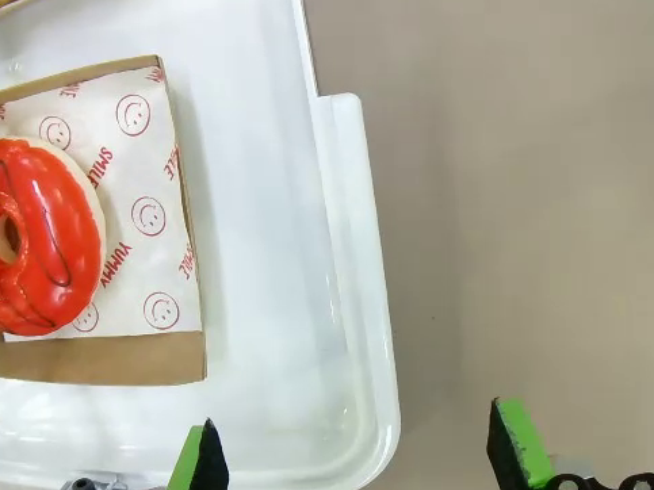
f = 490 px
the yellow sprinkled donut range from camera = not in the image
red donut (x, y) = (x=22, y=237)
